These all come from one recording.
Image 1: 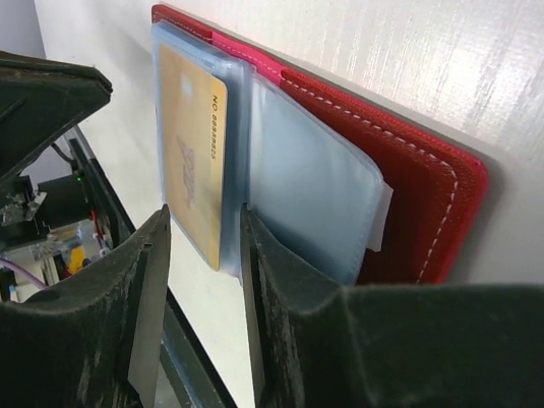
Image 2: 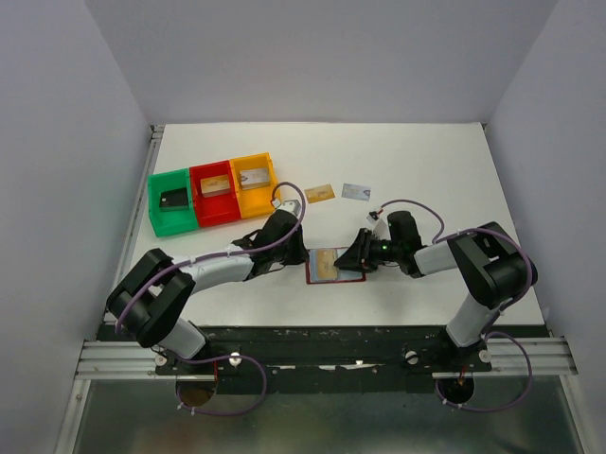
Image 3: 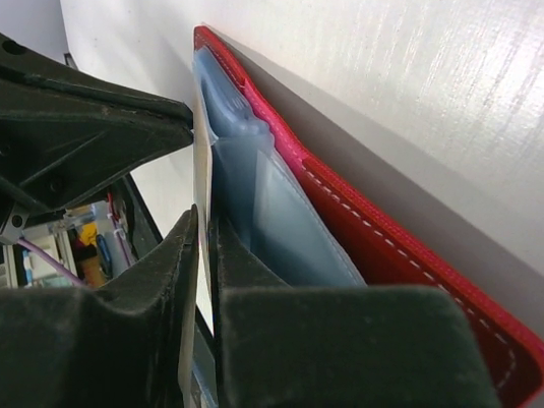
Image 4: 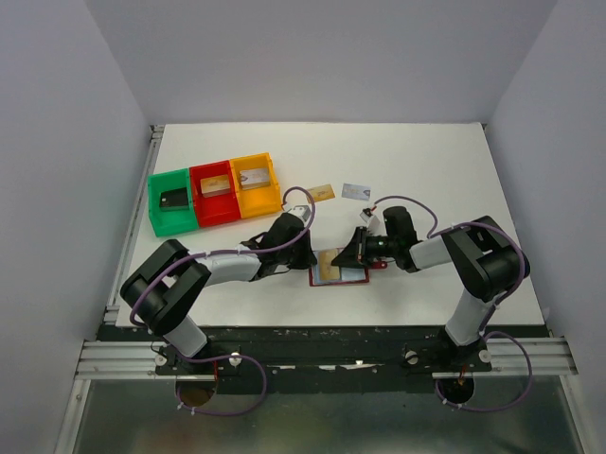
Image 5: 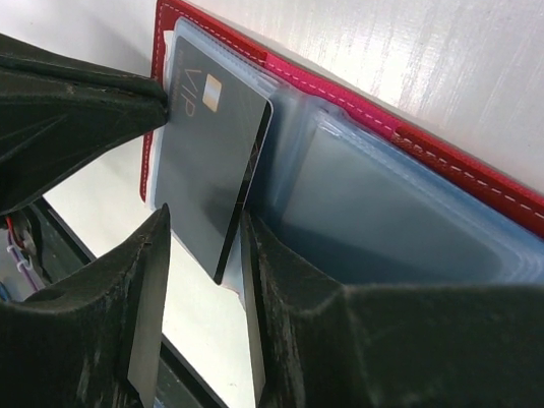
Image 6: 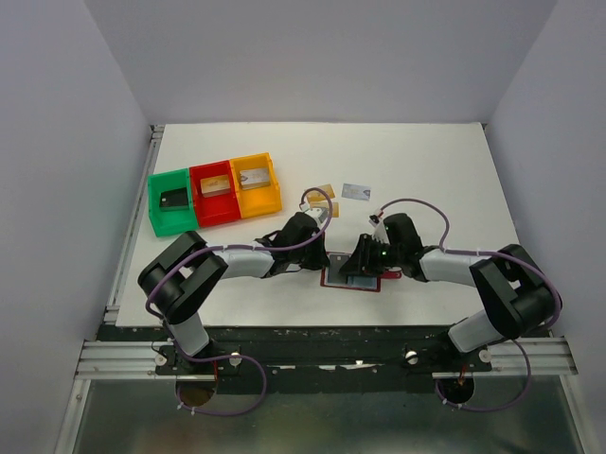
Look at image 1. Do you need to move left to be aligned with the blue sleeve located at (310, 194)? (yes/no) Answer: no
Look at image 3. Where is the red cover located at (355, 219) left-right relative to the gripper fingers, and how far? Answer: About 1.5 in to the right, I think.
